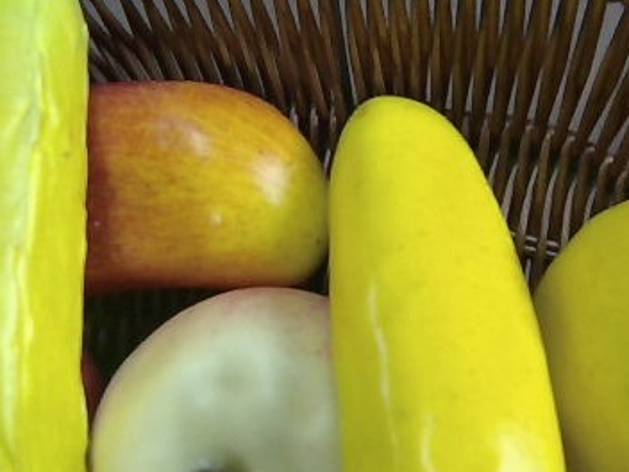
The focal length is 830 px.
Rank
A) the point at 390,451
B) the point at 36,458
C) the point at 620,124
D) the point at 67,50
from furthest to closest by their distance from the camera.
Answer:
the point at 620,124 > the point at 67,50 > the point at 36,458 > the point at 390,451

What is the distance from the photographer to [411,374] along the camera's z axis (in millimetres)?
142

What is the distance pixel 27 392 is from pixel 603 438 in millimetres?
109

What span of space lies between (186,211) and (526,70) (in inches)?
3.72

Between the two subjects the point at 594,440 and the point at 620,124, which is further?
the point at 620,124

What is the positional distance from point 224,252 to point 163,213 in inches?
0.66

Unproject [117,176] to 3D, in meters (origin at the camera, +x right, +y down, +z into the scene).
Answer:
(-0.046, -0.014, 0.195)

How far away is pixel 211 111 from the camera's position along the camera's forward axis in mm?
202

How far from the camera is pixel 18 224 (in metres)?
0.163

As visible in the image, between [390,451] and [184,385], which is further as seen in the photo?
[184,385]

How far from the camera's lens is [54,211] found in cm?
17.1

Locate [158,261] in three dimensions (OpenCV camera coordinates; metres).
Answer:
(-0.037, 0.006, 0.199)

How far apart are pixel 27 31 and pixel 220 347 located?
77 millimetres

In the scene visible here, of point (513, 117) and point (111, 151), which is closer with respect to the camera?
point (111, 151)

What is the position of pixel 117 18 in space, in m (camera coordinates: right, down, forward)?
(-0.056, -0.062, 0.241)

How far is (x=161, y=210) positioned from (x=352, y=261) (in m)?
0.057

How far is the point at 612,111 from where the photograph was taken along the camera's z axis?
0.209 m

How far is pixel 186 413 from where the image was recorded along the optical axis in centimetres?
16.9

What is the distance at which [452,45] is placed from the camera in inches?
8.49

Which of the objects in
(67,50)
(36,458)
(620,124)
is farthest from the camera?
(620,124)

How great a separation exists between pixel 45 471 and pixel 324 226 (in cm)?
8.3

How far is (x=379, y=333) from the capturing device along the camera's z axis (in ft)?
0.486

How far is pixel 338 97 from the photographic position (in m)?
0.236
